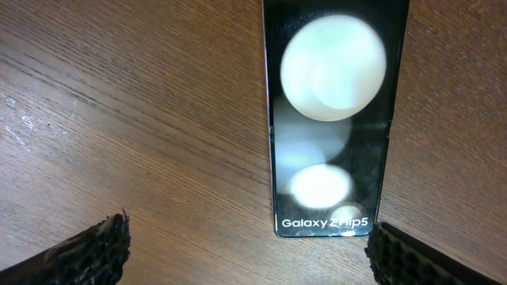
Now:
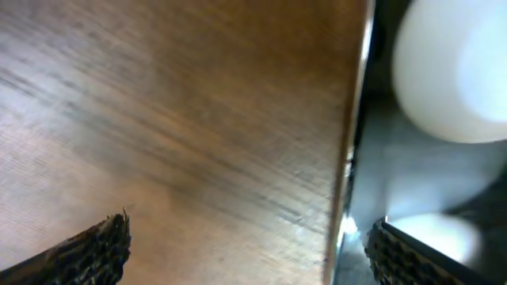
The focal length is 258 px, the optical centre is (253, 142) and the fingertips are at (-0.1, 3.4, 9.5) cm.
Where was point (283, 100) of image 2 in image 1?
[232, 103]
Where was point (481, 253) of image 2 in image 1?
[354, 188]
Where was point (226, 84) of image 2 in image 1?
[202, 95]
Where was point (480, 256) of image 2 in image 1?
[355, 190]
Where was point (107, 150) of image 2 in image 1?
[137, 136]
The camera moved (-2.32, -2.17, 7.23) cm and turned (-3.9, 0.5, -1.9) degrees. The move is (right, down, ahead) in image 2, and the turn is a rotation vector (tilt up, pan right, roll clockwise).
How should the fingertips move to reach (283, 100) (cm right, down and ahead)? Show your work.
In image 1: (232, 103)
Lens distortion: small
Corrected for the turn = (232, 103) rotated by (3.9, -0.5, 1.9) degrees = (231, 84)
Disparity in x = 231 − 283 = -52 px
Pixels from centre = 231 − 253 = -22 px
Depth = (focal length × move right − pixels from centre × move ahead) ÷ disparity = (258 × (-2.32) − (-22) × 7.23) ÷ (-52) = (-598.56 − (-159.06)) ÷ (-52) = -439.5 ÷ (-52) = 8.5 cm
Right of the camera = (x − centre x) × depth ÷ focal length = (283 − 253) × 8.5 ÷ 258 = 1.0 cm
Down from the camera = (y − centre y) × depth ÷ focal length = (100 − 142) × 8.5 ÷ 258 = -1.4 cm
From the fingertips = (right, down, depth) − fingertips = (1.0, -1.4, 8.5) − (-0.1, 3.4, 9.5) = (1.1, -4.8, -1.0) cm
Would closing now pinch that exact spot? no
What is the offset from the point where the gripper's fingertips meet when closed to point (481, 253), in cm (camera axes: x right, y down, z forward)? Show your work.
In image 1: (354, 188)
Lens distortion: small
Corrected for the turn = (354, 188) rotated by (3.9, -0.5, 1.9) degrees = (349, 173)
Disparity in x = 349 − 481 = -132 px
Pixels from centre = 349 − 253 = 96 px
Depth = (focal length × move right − pixels from centre × move ahead) ÷ disparity = (258 × (-2.32) − 96 × 7.23) ÷ (-132) = (-598.56 − 694.08) ÷ (-132) = -1292.64 ÷ (-132) = 9.8 cm
Right of the camera = (x − centre x) × depth ÷ focal length = (481 − 253) × 9.8 ÷ 258 = 8.7 cm
Down from the camera = (y − centre y) × depth ÷ focal length = (253 − 142) × 9.8 ÷ 258 = 4.2 cm
From the fingertips = (right, down, depth) − fingertips = (8.7, 4.2, 9.8) − (-0.1, 3.4, 9.5) = (8.8, 0.8, 0.3) cm
Would closing now pinch that exact spot? no
